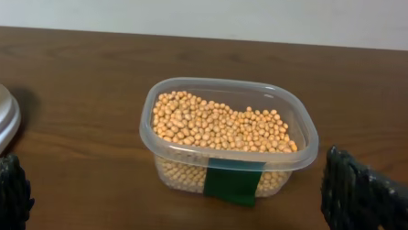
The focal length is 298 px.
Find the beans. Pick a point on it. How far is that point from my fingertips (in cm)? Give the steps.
Where the fingertips would meet: at (167, 188), depth ≈ 9.5 cm
Beans: at (221, 125), depth ≈ 29.9 cm
Ahead = object depth - fingertip depth = 29.9 - 9.5 = 20.4 cm
Right of the fingertips ≈ 5.4 cm
Down from the fingertips ≈ 1.2 cm
Distance = √(ahead² + right² + down²) = √(20.4² + 5.4² + 1.2²) = 21.1 cm
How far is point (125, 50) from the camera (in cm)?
55.5
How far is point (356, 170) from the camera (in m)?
0.077
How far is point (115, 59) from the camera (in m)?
0.522
